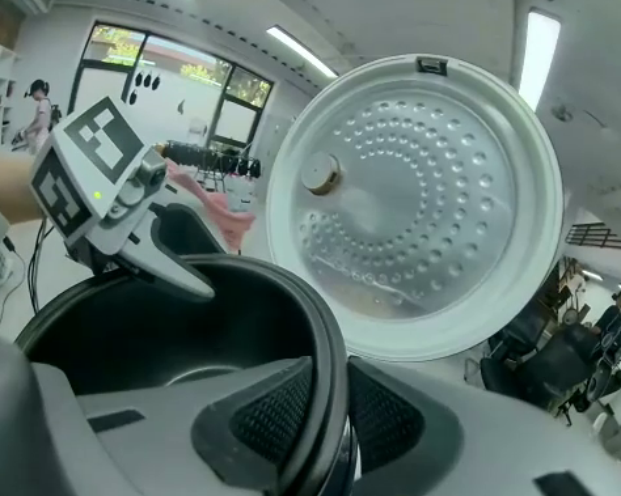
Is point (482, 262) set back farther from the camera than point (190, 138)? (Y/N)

N

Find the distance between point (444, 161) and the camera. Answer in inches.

4.7

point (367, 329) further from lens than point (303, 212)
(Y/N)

N

